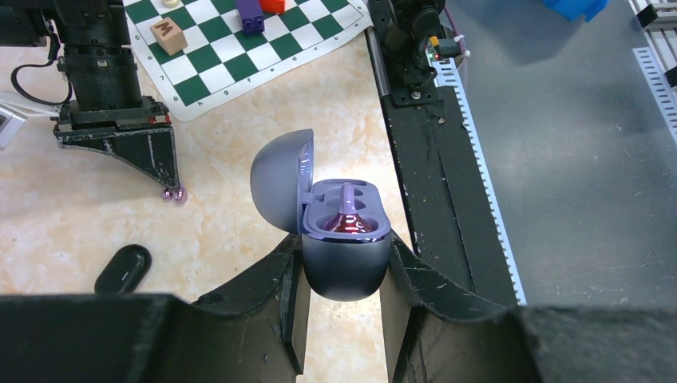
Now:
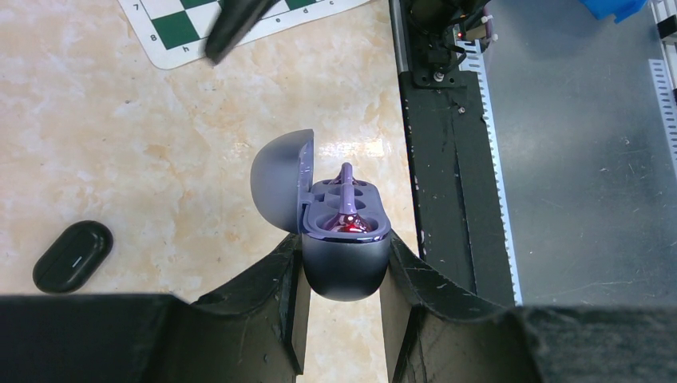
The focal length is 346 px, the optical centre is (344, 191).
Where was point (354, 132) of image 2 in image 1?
[344, 152]
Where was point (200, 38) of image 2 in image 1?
[211, 94]
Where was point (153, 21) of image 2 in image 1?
[175, 86]
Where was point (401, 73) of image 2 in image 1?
[382, 97]
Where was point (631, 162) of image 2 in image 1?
[626, 147]
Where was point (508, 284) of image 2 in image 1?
[506, 275]
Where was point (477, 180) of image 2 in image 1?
[463, 181]
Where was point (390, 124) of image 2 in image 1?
[376, 141]
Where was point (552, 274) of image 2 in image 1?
[552, 262]
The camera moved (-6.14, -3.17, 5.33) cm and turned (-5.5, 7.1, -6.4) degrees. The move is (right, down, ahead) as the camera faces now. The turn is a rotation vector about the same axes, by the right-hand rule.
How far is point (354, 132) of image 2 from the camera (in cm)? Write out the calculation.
In image 1: (344, 152)
Lens distortion: small
With the camera's turn undone = (344, 152) rotated by (5.5, -7.1, 6.4) degrees = (307, 115)
Parallax in x = 307 − 354 = -47 px
Pixels from centre = 307 − 344 = -37 px
Depth = (focal length × move right − pixels from centre × move ahead) ÷ parallax = (346 × (-6.14) − (-37) × 5.33) ÷ (-47) = (-2124.44 − (-197.21)) ÷ (-47) = -1927.23 ÷ (-47) = 41.0 cm
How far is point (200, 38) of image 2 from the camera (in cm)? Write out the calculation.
In image 1: (211, 94)
Lens distortion: small
With the camera's turn undone = (211, 94) rotated by (5.5, -7.1, 6.4) degrees = (168, 32)
Parallax in x = 168 − 200 = -32 px
Pixels from centre = 168 − 344 = -176 px
Depth = (focal length × move right − pixels from centre × move ahead) ÷ parallax = (346 × (-6.14) − (-176) × 5.33) ÷ (-32) = (-2124.44 − (-938.08)) ÷ (-32) = -1186.36 ÷ (-32) = 37.1 cm
